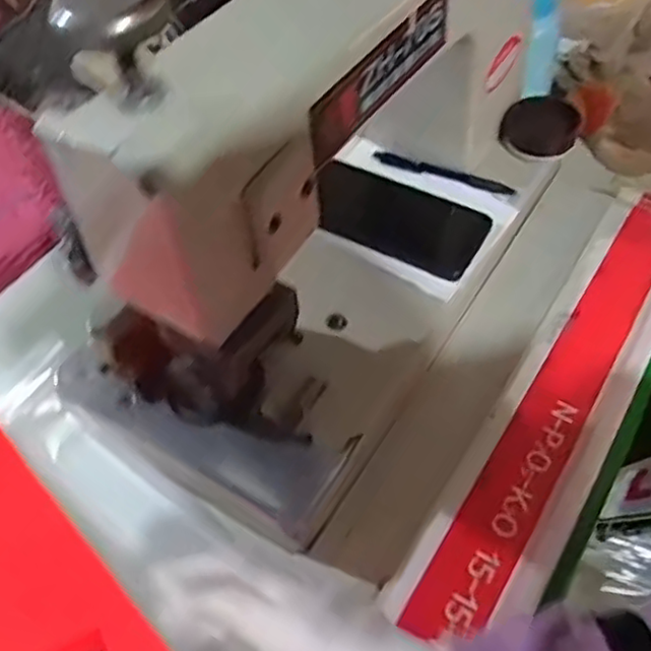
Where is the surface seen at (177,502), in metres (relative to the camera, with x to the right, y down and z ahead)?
(-0.109, 0.130, 0.520)

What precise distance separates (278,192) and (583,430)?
30.9cm

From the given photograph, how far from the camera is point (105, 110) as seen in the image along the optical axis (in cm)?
34.1

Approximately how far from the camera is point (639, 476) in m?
1.095

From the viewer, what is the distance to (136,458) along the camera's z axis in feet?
1.767

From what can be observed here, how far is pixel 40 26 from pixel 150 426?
1.448 metres

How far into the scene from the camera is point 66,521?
0.511m

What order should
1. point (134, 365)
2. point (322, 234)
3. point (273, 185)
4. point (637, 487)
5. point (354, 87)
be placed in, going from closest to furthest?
point (273, 185) < point (354, 87) < point (134, 365) < point (322, 234) < point (637, 487)

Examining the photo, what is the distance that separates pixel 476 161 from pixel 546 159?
0.062 meters

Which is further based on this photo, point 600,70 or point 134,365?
point 600,70

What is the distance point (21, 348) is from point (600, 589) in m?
0.946

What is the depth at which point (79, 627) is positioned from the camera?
459 mm

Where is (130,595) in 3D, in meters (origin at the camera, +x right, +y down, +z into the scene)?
(-0.131, 0.181, 0.473)

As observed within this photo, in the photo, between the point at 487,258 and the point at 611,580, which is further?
the point at 611,580

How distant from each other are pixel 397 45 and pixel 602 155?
0.353 m

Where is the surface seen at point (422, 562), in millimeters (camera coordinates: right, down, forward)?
(67, 163, 490)

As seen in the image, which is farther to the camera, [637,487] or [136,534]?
[637,487]

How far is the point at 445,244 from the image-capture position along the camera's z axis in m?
0.601

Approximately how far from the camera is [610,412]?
54.8cm

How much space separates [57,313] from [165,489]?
0.591 feet

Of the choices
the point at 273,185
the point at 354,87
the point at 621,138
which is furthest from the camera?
the point at 621,138

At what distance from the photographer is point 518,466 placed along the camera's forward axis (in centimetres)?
52.7

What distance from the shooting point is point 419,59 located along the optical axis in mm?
485
